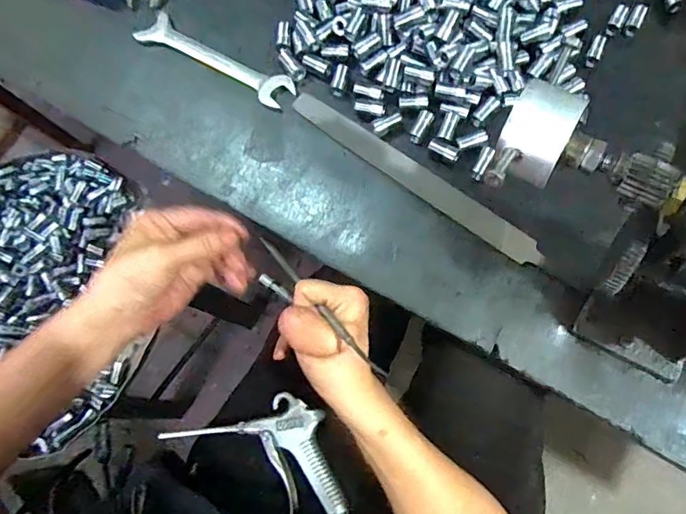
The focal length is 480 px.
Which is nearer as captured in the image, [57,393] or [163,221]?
[57,393]

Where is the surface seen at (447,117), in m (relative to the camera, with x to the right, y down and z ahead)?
(0.093, -0.122, 0.413)

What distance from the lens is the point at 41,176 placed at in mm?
704

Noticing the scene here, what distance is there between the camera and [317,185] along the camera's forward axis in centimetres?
42.8

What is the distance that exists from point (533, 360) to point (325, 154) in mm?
247

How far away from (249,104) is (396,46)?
0.144 m

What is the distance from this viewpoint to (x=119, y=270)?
353mm

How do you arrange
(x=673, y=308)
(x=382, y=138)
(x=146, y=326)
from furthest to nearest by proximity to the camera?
(x=382, y=138) → (x=146, y=326) → (x=673, y=308)

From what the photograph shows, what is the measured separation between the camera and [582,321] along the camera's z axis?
349 mm

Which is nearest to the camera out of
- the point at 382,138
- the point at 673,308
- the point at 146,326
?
the point at 673,308

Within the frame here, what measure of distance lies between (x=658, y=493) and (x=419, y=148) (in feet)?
2.680

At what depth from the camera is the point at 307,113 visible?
0.447m

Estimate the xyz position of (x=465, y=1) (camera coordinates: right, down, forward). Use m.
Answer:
(0.110, -0.226, 0.418)

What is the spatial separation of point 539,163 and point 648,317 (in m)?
0.197

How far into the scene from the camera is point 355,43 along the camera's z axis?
1.443ft

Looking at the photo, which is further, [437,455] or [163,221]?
[163,221]

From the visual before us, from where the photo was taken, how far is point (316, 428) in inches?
18.18

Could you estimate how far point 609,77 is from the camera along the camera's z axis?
414 millimetres

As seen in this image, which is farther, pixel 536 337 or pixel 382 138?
pixel 382 138

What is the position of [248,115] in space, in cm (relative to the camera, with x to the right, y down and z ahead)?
(-8.3, -12.9, 45.7)

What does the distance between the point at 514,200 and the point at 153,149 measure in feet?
1.084

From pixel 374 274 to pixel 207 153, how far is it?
0.623 ft

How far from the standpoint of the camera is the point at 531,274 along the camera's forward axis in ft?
1.197
